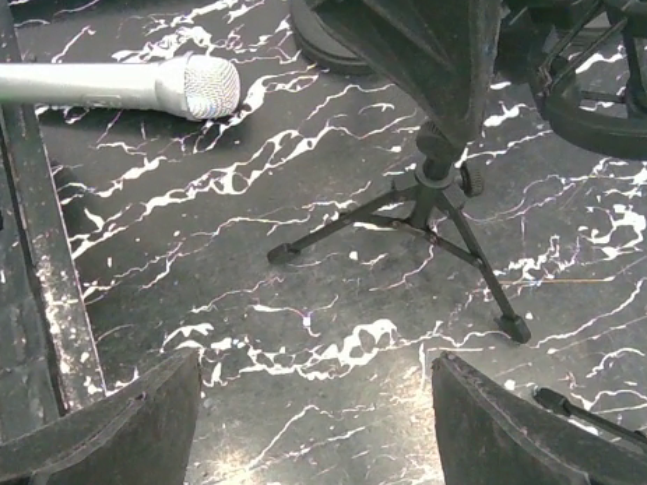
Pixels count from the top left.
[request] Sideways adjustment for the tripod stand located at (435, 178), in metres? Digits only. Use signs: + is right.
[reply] +0.067
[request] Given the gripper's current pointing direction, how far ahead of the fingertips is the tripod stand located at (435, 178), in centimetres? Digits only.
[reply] 16.9
